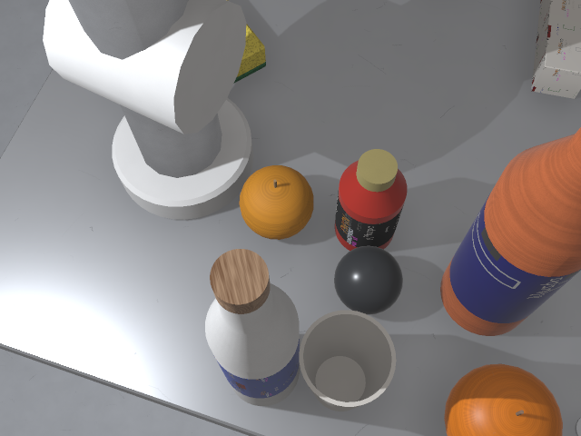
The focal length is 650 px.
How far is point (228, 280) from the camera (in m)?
0.331
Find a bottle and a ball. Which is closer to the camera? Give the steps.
Bottle: pixel (252, 329), depth ≈ 36.8 cm
Ball: pixel (368, 280), depth ≈ 51.4 cm
Depths: 36.8 < 51.4
Closer to the camera: bottle
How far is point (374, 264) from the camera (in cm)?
51.8
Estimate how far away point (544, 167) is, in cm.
36.5
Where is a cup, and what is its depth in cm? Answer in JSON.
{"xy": [347, 360], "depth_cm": 54.0}
